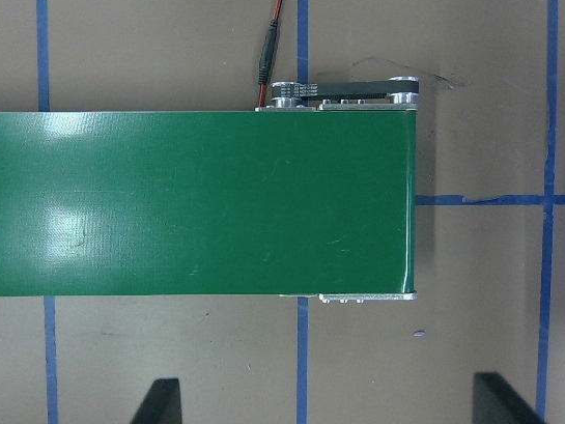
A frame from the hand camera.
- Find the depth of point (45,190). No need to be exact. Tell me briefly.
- Point (45,190) sits 395 mm from the camera.
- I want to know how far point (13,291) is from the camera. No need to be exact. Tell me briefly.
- Point (13,291) sits 399 mm from the camera.
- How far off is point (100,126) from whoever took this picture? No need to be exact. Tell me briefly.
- Point (100,126) appears at a camera distance of 391 mm.
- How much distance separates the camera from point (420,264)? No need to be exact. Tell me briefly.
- Seen from the camera, point (420,264) lies at a depth of 463 mm.
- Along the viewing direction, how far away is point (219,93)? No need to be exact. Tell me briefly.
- From the viewpoint of this photo, point (219,93) is 450 mm away.
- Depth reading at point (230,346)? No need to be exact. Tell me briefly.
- Measured from the camera, point (230,346) is 470 mm away.
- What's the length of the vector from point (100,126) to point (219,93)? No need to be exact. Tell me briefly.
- The distance of point (100,126) from point (219,93) is about 115 mm.
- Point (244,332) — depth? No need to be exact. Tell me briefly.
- Point (244,332) is at a depth of 469 mm.
